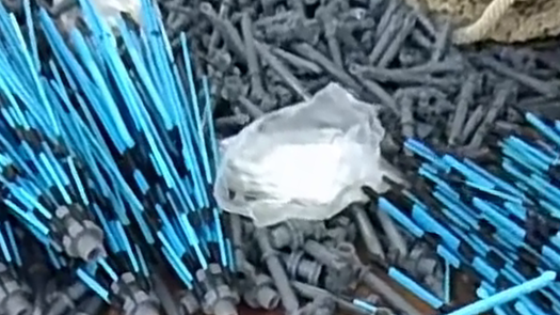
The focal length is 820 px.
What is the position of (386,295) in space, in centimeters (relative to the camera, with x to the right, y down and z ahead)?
(7.7, 9.9, 58.4)

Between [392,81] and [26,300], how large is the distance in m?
0.395

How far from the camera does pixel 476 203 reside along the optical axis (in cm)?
59.2

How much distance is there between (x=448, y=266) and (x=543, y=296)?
2.93 inches

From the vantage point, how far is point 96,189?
59.2cm

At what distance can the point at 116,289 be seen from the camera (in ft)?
1.775

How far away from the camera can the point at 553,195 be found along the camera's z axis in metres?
0.606

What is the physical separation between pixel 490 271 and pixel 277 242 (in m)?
0.153

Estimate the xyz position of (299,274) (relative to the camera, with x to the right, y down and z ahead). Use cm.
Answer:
(1.4, 8.7, 59.7)

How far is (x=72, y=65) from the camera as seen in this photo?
0.722 m

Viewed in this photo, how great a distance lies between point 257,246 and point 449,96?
0.268 m

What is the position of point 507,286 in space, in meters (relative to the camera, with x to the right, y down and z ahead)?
(0.156, 0.089, 0.554)

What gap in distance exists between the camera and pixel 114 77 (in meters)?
0.685

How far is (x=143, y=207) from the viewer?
0.587m

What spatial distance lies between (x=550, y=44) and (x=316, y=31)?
0.872 ft

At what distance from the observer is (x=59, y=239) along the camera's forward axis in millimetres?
509

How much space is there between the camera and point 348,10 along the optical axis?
32.81 inches
